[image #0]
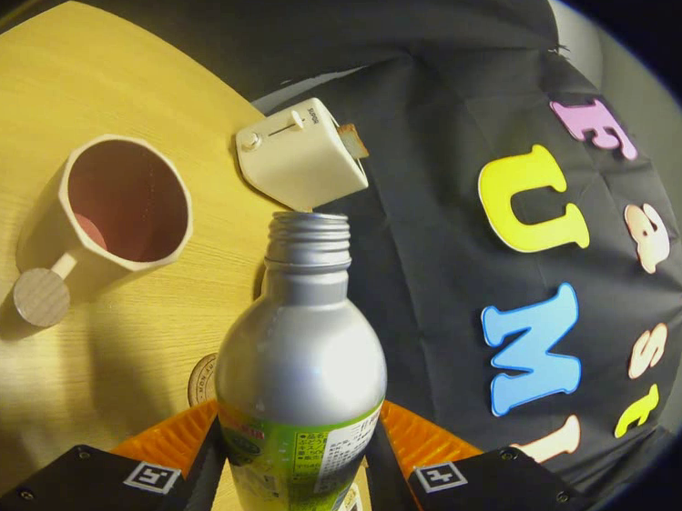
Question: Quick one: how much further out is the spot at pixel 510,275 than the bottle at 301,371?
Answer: around 53 cm

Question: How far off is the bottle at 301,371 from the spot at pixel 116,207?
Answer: around 14 cm

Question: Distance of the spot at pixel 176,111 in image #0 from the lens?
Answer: around 30 cm

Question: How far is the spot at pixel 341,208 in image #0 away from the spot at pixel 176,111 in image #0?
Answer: around 46 cm

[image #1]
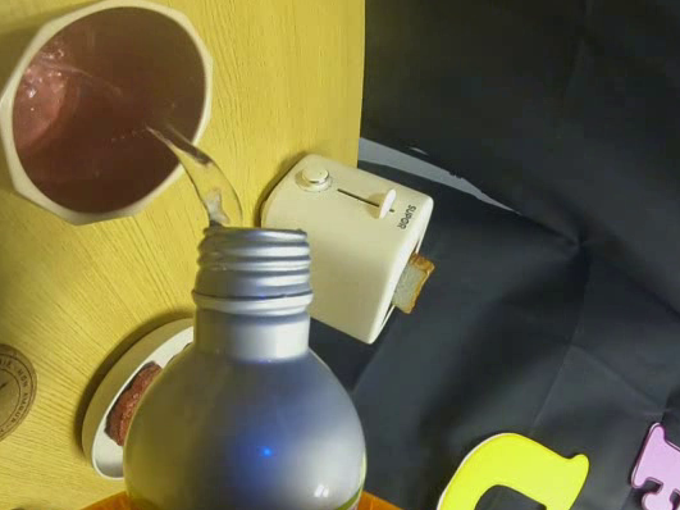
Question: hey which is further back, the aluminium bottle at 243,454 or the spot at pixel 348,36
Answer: the spot at pixel 348,36

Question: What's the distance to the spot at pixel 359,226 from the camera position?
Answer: around 37 cm

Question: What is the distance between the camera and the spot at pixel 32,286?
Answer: around 18 cm

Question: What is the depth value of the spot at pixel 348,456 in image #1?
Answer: around 9 cm

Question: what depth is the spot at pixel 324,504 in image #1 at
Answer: around 8 cm

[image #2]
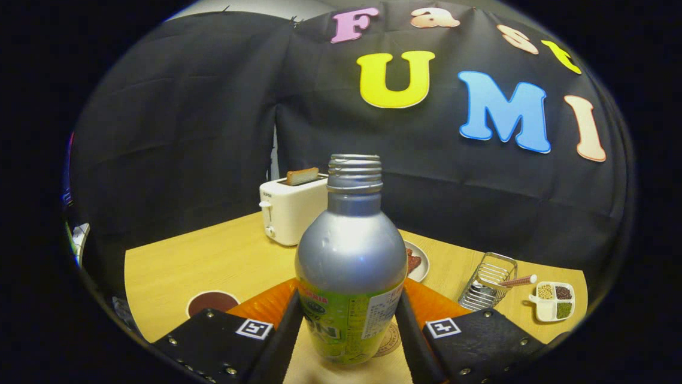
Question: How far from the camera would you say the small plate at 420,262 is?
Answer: around 33 cm

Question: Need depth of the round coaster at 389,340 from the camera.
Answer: around 17 cm

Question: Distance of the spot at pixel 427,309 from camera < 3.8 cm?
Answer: no

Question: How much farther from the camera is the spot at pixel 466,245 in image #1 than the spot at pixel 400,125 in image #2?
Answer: 26 cm

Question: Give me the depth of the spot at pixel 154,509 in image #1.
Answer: around 7 cm

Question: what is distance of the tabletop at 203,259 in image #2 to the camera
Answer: around 34 cm

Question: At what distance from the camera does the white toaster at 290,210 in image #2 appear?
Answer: around 40 cm

